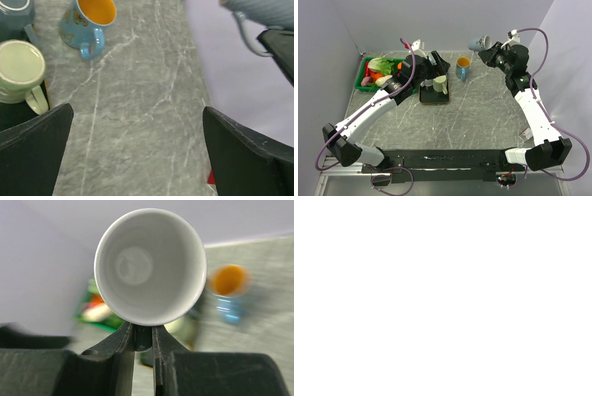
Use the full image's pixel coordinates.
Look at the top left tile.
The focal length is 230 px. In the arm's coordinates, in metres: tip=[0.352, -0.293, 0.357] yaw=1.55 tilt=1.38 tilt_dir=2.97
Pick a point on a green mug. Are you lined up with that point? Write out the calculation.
Green mug: at (13, 70)
Where the gripper would land if lowered straight down: (21, 160)
Error right in the picture ≈ -0.056 m
Error up in the picture ≈ 0.114 m
Picture right, in the arm's axes = (cos(yaw), sin(yaw)) = (cos(1.55), sin(1.55)) = (0.021, 1.000)
Picture up, in the arm's axes = (-sin(yaw), cos(yaw)) = (-1.000, 0.021)
Move = error right × picture right + error up × picture up = -0.056 × (0.021, 1.000) + 0.114 × (-1.000, 0.021) = (-0.115, -0.054) m
Goal = tip + move = (0.352, -0.293) + (-0.115, -0.054) = (0.237, -0.347) m
Distance to move = √((-0.115)² + (-0.054)²) = 0.127 m
Lined up (within 0.02 m)? 0.127 ≥ 0.02, so no
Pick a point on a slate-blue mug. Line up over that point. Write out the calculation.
Slate-blue mug: at (7, 5)
Where the gripper would land if lowered straight down: (21, 160)
Error right in the picture ≈ -0.090 m
Error up in the picture ≈ 0.202 m
Picture right, in the arm's axes = (cos(yaw), sin(yaw)) = (cos(1.55), sin(1.55)) = (0.021, 1.000)
Picture up, in the arm's axes = (-sin(yaw), cos(yaw)) = (-1.000, 0.021)
Move = error right × picture right + error up × picture up = -0.090 × (0.021, 1.000) + 0.202 × (-1.000, 0.021) = (-0.204, -0.086) m
Goal = tip + move = (0.352, -0.293) + (-0.204, -0.086) = (0.148, -0.379) m
Distance to move = √((-0.204)² + (-0.086)²) = 0.221 m
Already lined up (within 0.02 m)? 0.221 ≥ 0.02, so no
